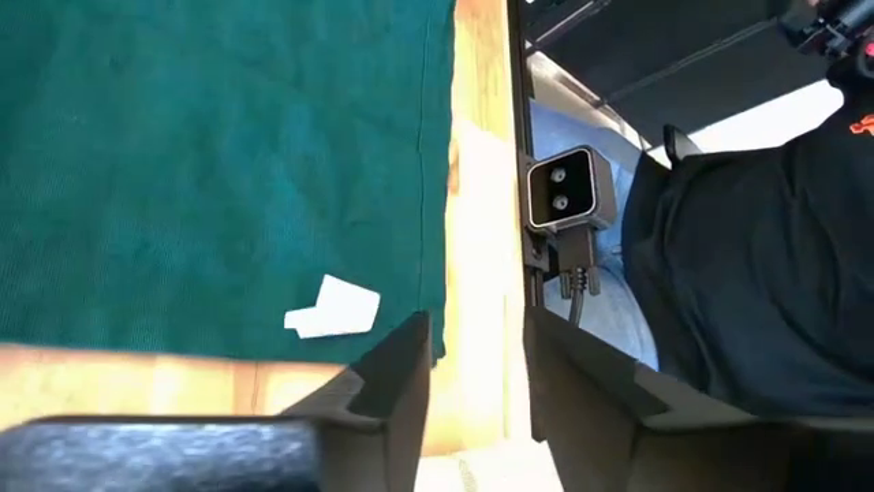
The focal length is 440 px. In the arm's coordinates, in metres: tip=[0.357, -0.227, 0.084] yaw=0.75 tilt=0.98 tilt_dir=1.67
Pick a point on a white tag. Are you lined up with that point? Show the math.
White tag: at (342, 315)
Spot straight below the gripper: (312, 364)
Gap right in the image: about 0.012 m
Gap up in the image: about 0.022 m
Image right, in the arm's axes = (cos(yaw), sin(yaw)) = (cos(0.75), sin(0.75)) = (0.732, 0.682)
Image up, in the arm's axes = (-sin(yaw), cos(yaw)) = (-0.682, 0.732)
Move = gap right * image right + gap up * image up = 0.012 * (0.732, 0.682) + 0.022 * (-0.682, 0.732) = (-0.006, 0.024) m
Goal = tip + move = (0.357, -0.227) + (-0.006, 0.024) = (0.351, -0.203) m
Length of the move = sqrt((-0.006)^2 + 0.024^2) = 0.025 m
Lined up (within 0.02 m)? 0.025 >= 0.02, so no
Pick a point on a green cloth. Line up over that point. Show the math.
Green cloth: at (226, 125)
Spot straight below the gripper: (312, 364)
Gap right in the image: about -0.048 m
Gap up in the image: about 0.087 m
Image right, in the arm's axes = (cos(yaw), sin(yaw)) = (cos(0.75), sin(0.75)) = (0.732, 0.682)
Image up, in the arm's axes = (-sin(yaw), cos(yaw)) = (-0.682, 0.732)
Move = gap right * image right + gap up * image up = -0.048 * (0.732, 0.682) + 0.087 * (-0.682, 0.732) = (-0.094, 0.031) m
Goal = tip + move = (0.357, -0.227) + (-0.094, 0.031) = (0.263, -0.196) m
Length of the move = sqrt((-0.094)^2 + 0.031^2) = 0.099 m
Already lined up (within 0.02 m)? 0.099 >= 0.02, so no
